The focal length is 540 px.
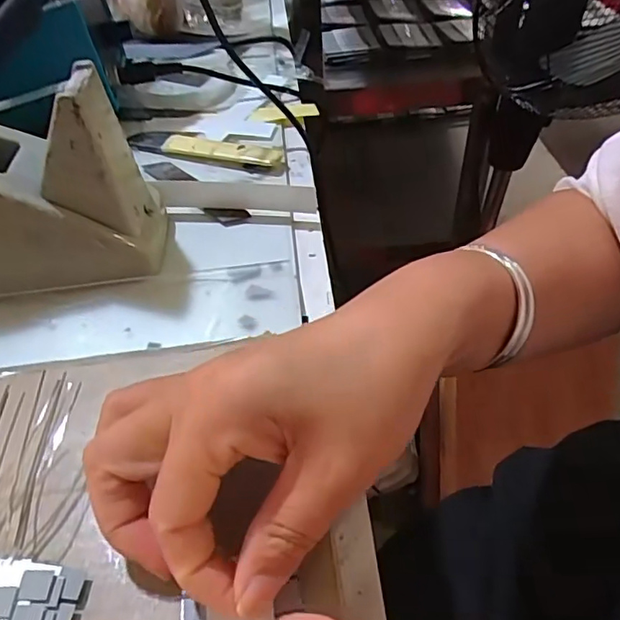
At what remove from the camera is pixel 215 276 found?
298 millimetres

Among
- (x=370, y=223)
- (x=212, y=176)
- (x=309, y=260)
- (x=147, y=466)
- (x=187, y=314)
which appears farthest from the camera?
(x=370, y=223)

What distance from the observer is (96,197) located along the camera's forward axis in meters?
0.275

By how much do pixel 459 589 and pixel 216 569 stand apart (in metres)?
0.231

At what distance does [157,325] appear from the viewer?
27.7 centimetres

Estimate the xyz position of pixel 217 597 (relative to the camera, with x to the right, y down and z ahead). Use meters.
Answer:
(-0.029, 0.090, 0.169)

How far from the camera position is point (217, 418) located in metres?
0.159

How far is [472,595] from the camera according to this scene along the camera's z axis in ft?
1.107

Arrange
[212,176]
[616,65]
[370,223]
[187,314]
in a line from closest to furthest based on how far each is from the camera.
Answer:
[187,314] → [212,176] → [616,65] → [370,223]

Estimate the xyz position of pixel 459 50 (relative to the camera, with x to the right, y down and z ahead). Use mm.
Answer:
(198, -345, 714)

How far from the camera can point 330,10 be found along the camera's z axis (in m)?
0.820

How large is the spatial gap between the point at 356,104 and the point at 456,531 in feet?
1.835

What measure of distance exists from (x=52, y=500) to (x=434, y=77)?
2.247 ft

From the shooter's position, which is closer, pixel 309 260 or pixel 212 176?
pixel 309 260

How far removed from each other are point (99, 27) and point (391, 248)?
1.775 feet

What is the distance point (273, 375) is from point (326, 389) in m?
0.017

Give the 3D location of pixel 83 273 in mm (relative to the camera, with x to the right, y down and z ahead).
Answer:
(-123, -20, 290)

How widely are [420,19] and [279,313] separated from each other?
67.5 cm

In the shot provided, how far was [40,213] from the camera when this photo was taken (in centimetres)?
27.1

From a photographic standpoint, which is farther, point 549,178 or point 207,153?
point 549,178

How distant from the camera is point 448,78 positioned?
714mm

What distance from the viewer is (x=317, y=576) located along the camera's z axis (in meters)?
0.191
